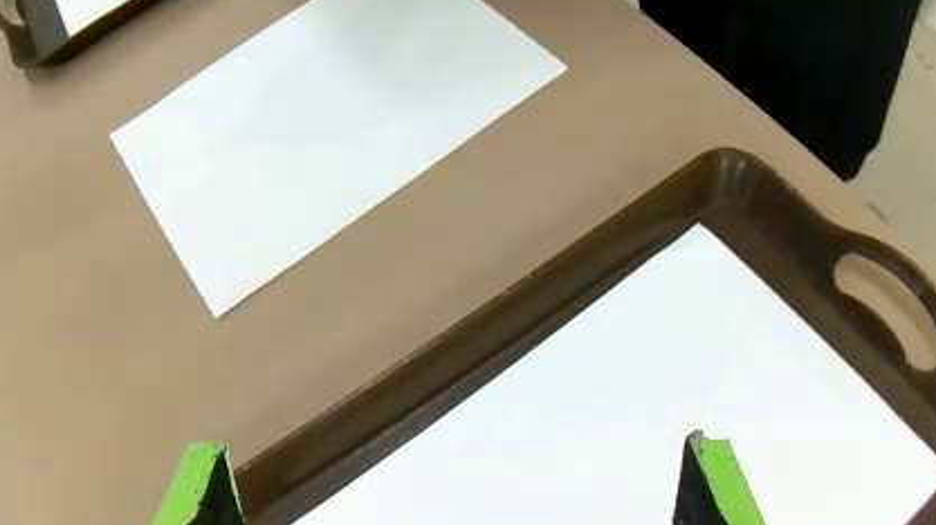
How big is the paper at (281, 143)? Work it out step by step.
Physical span ≈ 29.5 cm
Endpoints: (161, 228), (483, 2)
Span in the image = √((483 - 161)² + (228 - 2)²) = 393 px
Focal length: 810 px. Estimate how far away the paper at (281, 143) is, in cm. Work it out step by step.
Depth = focal length × physical span / span in the image = 810 × 29.5 / 393 = 60.8 cm
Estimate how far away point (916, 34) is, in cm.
159.8
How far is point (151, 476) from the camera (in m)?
0.455
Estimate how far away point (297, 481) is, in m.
0.427
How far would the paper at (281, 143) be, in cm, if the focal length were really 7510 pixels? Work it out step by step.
Depth = focal length × physical span / span in the image = 7510 × 29.5 / 393 = 563.7 cm
